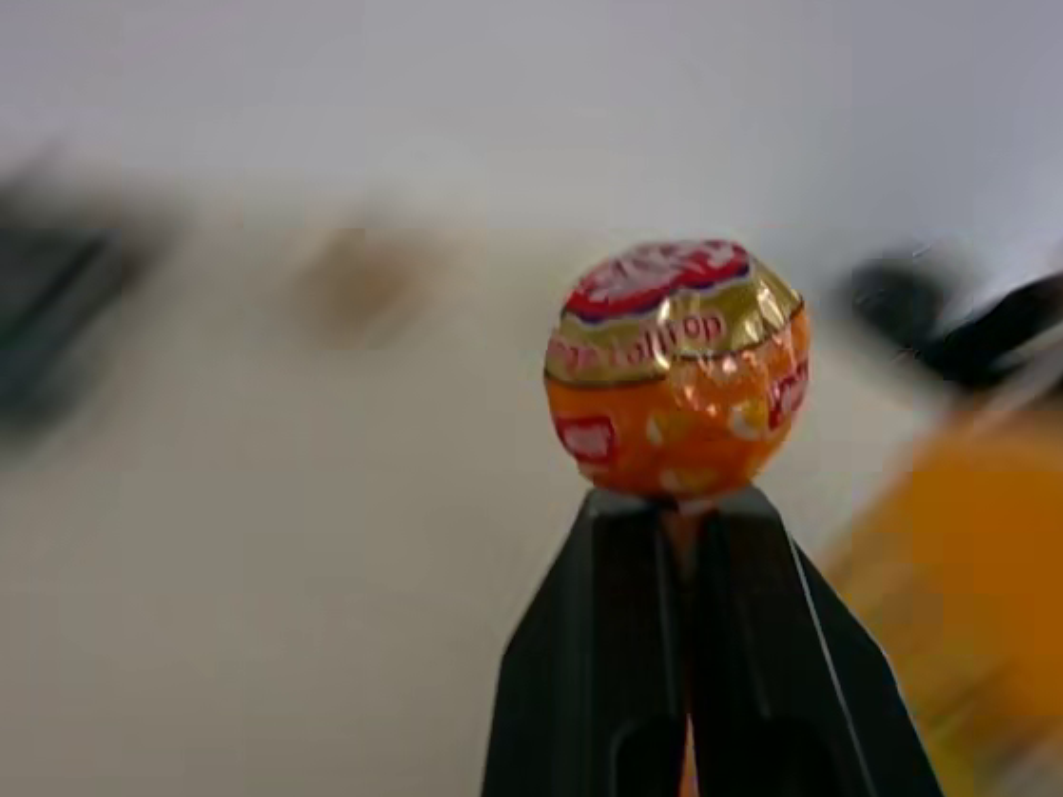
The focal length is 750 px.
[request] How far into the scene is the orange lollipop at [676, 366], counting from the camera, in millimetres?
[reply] 74 mm
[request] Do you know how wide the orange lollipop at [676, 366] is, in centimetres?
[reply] 2.9 cm
